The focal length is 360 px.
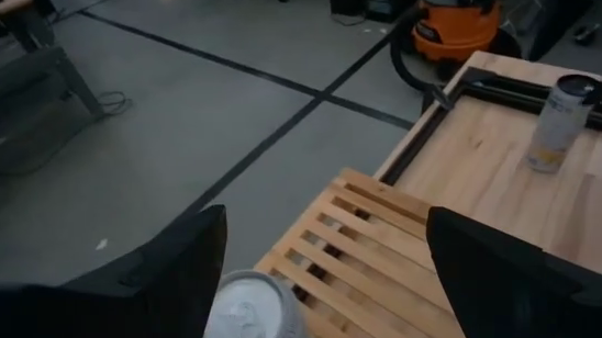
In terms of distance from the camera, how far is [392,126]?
200.2cm

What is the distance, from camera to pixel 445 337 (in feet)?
0.946

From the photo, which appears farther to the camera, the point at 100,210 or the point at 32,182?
the point at 32,182

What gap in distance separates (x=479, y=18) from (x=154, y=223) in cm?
210.6

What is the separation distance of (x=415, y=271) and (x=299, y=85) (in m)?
2.206

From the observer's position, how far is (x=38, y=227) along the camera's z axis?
6.040 ft

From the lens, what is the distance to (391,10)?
2.803m

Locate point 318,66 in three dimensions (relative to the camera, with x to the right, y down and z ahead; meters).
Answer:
(0.124, -0.745, 2.567)

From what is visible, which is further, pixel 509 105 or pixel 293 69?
pixel 293 69

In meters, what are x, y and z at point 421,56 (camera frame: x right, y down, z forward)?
(0.820, -0.768, 2.399)

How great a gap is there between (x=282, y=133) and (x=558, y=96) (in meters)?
1.667

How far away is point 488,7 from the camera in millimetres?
1996

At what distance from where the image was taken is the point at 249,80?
8.387 feet

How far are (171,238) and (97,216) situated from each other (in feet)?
6.728

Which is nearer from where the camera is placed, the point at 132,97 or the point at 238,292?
the point at 238,292

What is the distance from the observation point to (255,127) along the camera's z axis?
7.124 ft

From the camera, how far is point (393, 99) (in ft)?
7.145
